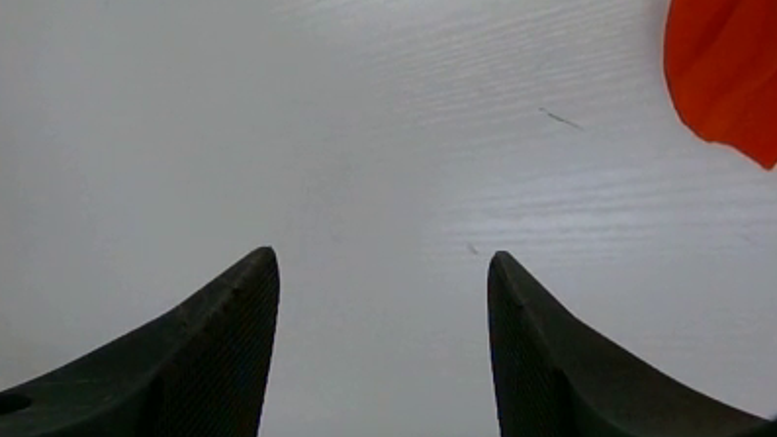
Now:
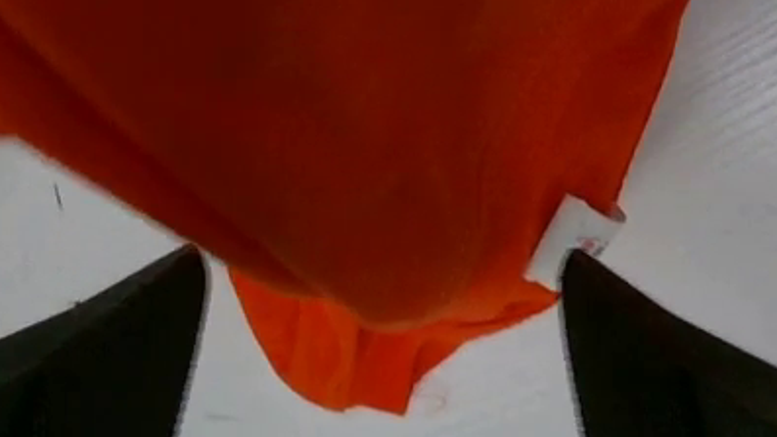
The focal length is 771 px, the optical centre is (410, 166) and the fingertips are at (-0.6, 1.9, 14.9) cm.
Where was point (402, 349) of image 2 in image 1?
out of view
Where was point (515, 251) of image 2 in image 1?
out of view
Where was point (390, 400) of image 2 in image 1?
[763, 150]
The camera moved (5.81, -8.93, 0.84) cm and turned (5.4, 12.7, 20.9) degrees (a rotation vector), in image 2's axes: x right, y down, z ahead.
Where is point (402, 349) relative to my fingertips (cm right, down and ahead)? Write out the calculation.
Match in image 1: out of view, so can't triangulate
Depth by eye ≈ 23.8 cm
Right of the camera = (x - centre x) · depth / focal length = (402 - 410) · 23.8 / 771 = -0.2 cm
Down from the camera = (y - centre y) · depth / focal length = (349 - 166) · 23.8 / 771 = 5.6 cm
Offset = (right, down, depth) - fingertips = (-0.2, 5.6, 23.8) - (-0.6, 1.9, 14.9) = (0.4, 3.7, 8.9) cm
Between the fingers? no
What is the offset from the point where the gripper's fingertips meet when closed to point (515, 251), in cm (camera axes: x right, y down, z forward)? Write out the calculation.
Match in image 1: out of view, so can't triangulate
Depth by eye ≈ 16.8 cm
Right of the camera = (x - centre x) · depth / focal length = (515 - 410) · 16.8 / 771 = 2.3 cm
Down from the camera = (y - centre y) · depth / focal length = (251 - 166) · 16.8 / 771 = 1.9 cm
Offset = (right, down, depth) - fingertips = (2.3, 1.9, 16.8) - (-0.6, 1.9, 14.9) = (2.9, 0.0, 1.9) cm
Between the fingers? maybe
